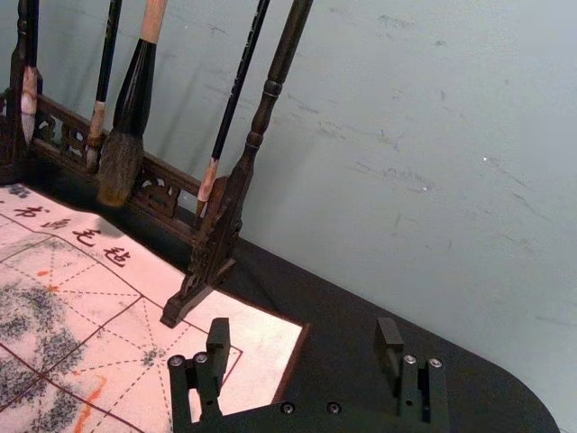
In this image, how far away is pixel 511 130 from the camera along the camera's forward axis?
33.7 cm

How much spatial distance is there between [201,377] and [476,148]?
0.336m

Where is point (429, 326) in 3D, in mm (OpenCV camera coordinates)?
(169, 129, 416)

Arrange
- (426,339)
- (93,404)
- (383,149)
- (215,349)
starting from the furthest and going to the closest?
(426,339) → (383,149) → (93,404) → (215,349)

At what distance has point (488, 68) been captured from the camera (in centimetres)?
32.8

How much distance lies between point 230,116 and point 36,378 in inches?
8.41

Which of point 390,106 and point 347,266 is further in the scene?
point 347,266

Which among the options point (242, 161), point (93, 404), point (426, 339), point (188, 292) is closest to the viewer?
point (93, 404)

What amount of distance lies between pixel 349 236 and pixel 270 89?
21.4cm

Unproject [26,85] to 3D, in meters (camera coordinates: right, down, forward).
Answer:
(-0.237, -0.120, 0.321)

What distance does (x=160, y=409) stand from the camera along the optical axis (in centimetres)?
23.0

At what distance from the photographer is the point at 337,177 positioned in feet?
1.299

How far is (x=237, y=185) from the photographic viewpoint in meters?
0.283

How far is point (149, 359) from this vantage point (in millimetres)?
258

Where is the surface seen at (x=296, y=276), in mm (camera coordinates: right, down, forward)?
(12, 70, 416)

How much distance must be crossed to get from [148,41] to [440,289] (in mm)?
375

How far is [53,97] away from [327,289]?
0.440 metres

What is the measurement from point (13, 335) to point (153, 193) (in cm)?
14.6

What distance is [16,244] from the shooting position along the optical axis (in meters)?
0.304

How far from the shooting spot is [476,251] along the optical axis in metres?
0.378

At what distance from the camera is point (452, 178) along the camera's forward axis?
0.364 metres

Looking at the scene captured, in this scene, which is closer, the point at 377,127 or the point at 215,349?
the point at 215,349

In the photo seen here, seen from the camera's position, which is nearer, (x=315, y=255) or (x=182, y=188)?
(x=182, y=188)
